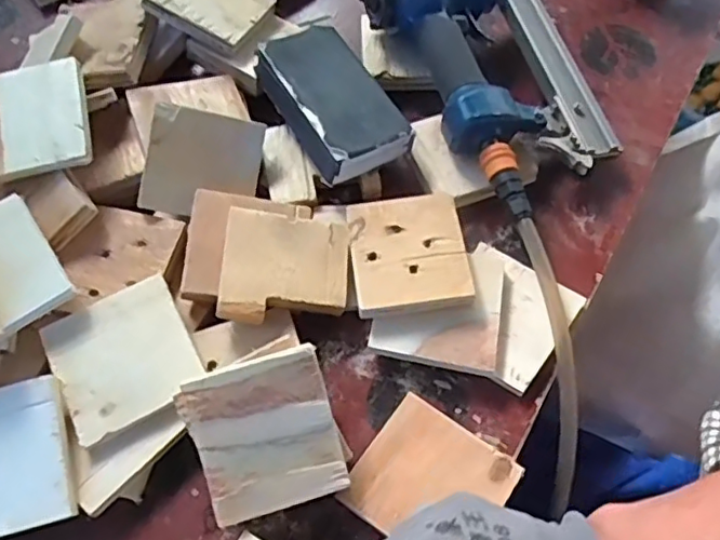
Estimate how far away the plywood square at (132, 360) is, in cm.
44.8
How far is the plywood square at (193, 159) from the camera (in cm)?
51.4
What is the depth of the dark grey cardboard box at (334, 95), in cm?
53.5
